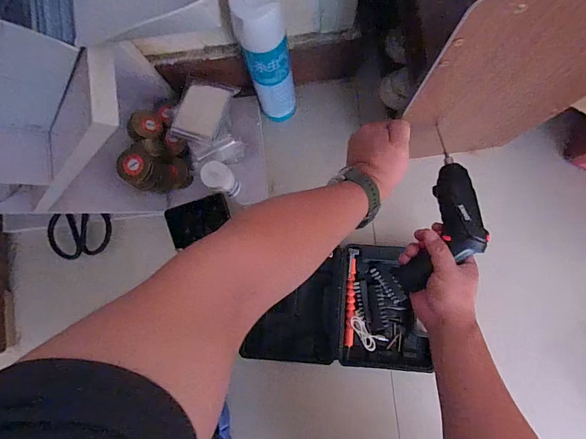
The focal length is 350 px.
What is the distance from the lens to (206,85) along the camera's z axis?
59.9 centimetres

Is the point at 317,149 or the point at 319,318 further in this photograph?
the point at 317,149

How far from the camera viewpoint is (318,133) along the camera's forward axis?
684mm

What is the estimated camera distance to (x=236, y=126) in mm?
632

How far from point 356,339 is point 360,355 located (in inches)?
1.11

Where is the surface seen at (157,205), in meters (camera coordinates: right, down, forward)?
(-0.246, -0.025, 0.637)

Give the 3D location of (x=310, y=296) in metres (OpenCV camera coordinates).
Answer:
(0.031, 0.139, 0.618)

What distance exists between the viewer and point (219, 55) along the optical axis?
0.576 metres

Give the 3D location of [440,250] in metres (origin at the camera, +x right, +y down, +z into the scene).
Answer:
(0.184, 0.039, 0.431)

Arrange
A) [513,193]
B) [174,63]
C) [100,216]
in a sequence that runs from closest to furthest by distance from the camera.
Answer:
1. [174,63]
2. [100,216]
3. [513,193]

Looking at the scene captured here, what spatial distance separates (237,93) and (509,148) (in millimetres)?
536

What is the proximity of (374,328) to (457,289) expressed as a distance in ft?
0.750

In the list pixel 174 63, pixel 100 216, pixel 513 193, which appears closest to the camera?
pixel 174 63

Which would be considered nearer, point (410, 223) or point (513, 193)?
point (410, 223)

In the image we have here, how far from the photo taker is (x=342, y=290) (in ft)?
2.026

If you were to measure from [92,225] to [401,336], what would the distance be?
23.46 inches

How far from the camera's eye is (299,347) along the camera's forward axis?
0.606 meters

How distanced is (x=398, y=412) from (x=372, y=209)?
422mm

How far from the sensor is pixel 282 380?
2.197 feet

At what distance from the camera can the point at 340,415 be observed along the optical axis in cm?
64.7

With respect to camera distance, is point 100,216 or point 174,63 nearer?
point 174,63

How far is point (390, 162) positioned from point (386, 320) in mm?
314

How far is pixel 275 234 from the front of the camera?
0.332 metres
